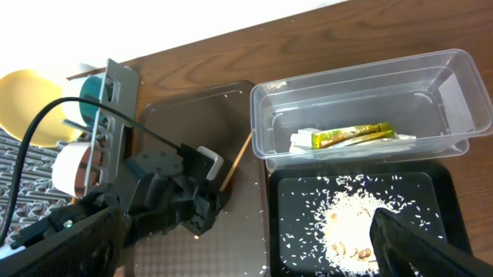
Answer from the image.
**Is the green-and-yellow wrapper near (326, 138) less than 23 inches from where the fingers end?
[A] No
[B] Yes**
[B] Yes

**The black tray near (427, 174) - right of the hand or not?
[A] No
[B] Yes**
[B] Yes

**What is the projected distance from the fingertips to the black tray along the approach direction?
[A] 10.4 inches
[B] 107.4 inches
[C] 49.3 inches
[D] 22.6 inches**
[A] 10.4 inches

